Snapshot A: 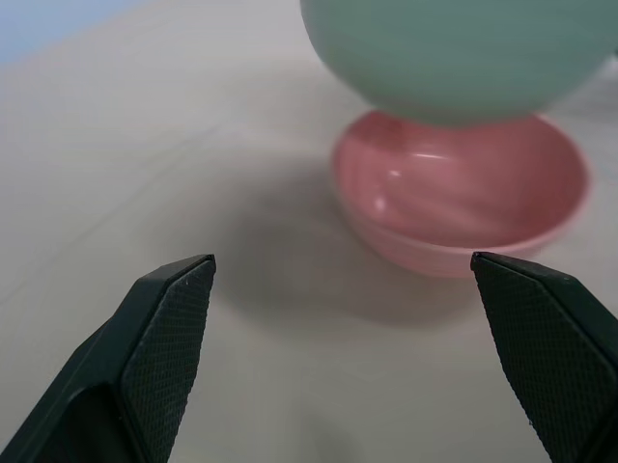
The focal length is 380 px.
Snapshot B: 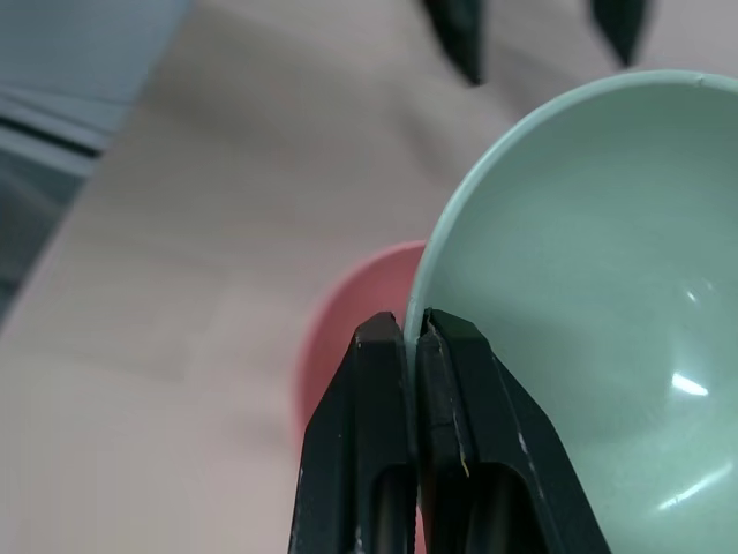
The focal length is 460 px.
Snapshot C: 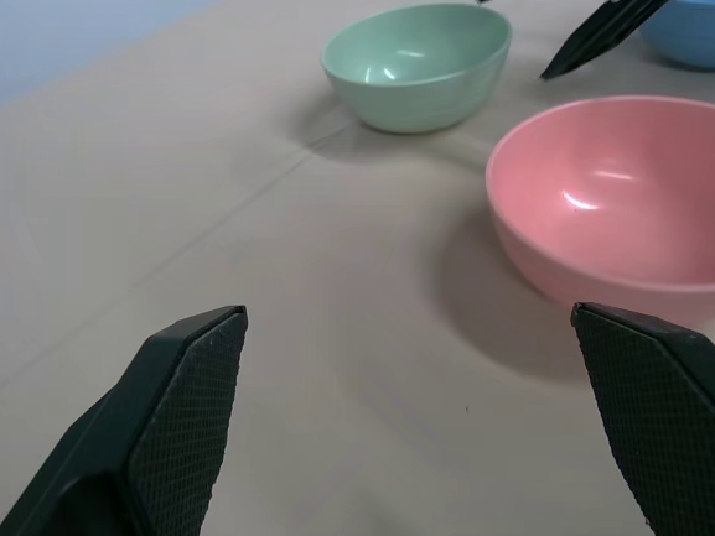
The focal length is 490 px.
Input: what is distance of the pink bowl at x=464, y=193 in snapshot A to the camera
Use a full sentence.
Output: The scene depth at the pink bowl at x=464, y=193 in snapshot A is 25.0 cm.
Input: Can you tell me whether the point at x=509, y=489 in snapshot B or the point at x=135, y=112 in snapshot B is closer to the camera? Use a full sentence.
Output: Checking the point at x=509, y=489 in snapshot B against the point at x=135, y=112 in snapshot B, the one with less depth is the point at x=509, y=489 in snapshot B.
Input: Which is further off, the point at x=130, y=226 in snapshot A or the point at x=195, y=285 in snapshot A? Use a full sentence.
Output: Of the point at x=130, y=226 in snapshot A and the point at x=195, y=285 in snapshot A, the more distant from the viewpoint is the point at x=130, y=226 in snapshot A.
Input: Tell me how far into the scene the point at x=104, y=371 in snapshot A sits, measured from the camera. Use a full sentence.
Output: The point at x=104, y=371 in snapshot A is at a depth of 5.7 cm.
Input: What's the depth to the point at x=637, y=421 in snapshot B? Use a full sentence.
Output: The range from the camera to the point at x=637, y=421 in snapshot B is 13.1 cm.
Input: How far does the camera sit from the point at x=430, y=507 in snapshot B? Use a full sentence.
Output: The point at x=430, y=507 in snapshot B is at a depth of 6.5 cm.
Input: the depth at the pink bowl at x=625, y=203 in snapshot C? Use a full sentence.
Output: As far as I can tell, the pink bowl at x=625, y=203 in snapshot C is 25.4 cm from the camera.
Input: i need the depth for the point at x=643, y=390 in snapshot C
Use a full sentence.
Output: The depth of the point at x=643, y=390 in snapshot C is 7.5 cm.
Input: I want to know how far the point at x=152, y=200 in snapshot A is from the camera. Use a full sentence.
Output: The distance between the lens and the point at x=152, y=200 in snapshot A is 30.1 cm.
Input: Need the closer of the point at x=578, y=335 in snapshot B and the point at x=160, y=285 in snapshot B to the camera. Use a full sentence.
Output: Depth-wise, of the point at x=578, y=335 in snapshot B and the point at x=160, y=285 in snapshot B, the nearer is the point at x=578, y=335 in snapshot B.
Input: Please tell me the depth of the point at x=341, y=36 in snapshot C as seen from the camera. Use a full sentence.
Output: In camera coordinates, the point at x=341, y=36 in snapshot C has a depth of 37.9 cm.
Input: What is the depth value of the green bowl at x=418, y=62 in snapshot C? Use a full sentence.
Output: Measured from the camera, the green bowl at x=418, y=62 in snapshot C is 40.0 cm away.
